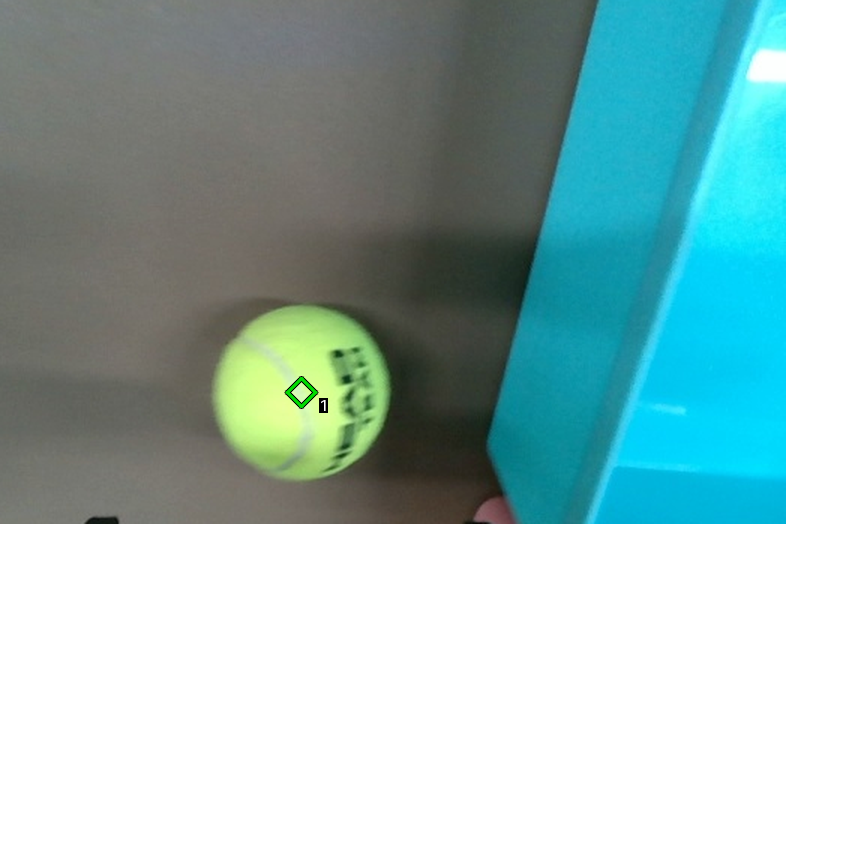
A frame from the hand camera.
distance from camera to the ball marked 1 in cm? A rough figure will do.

20 centimetres

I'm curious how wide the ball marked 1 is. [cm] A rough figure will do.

7 centimetres

